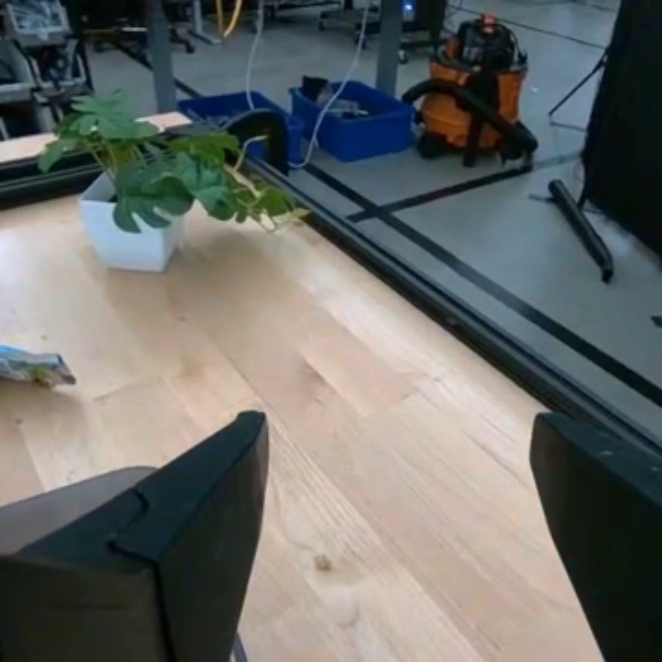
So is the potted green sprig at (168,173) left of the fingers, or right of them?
left
